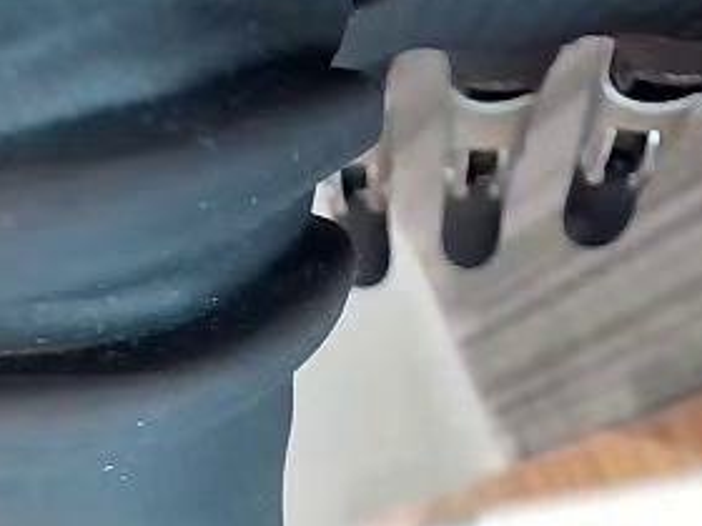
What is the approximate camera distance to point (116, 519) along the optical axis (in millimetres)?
64

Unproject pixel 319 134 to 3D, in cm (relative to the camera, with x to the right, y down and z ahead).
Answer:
(-0.2, -1.0, 5.8)

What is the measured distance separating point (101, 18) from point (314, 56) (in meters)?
0.017

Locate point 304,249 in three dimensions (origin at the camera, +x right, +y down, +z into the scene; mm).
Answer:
(-4, -1, 69)

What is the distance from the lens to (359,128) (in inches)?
2.45

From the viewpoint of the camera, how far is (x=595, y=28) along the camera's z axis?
8.9 centimetres

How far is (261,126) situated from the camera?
0.053 metres

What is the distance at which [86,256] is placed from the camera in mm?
51

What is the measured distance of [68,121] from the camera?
4.8 centimetres

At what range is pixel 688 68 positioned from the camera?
0.116m

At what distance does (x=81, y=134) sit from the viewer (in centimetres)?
4.8

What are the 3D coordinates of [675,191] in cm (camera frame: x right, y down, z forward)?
(28.8, -6.3, 65.3)

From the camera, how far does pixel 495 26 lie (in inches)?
3.30
